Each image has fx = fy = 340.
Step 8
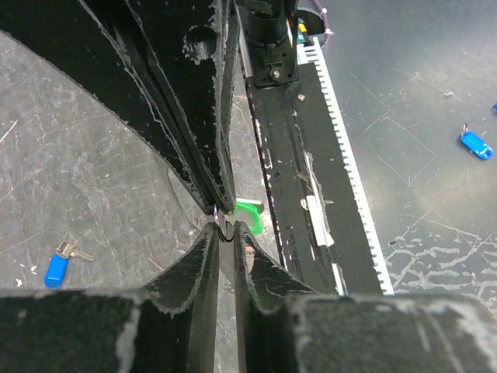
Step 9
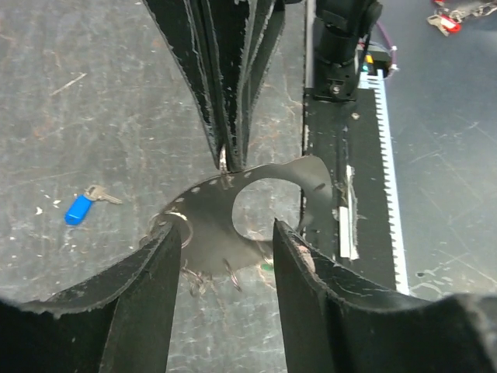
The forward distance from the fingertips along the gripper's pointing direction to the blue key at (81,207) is 18.4 centimetres.
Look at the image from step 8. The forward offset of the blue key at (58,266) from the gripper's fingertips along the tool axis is 12.1 centimetres.
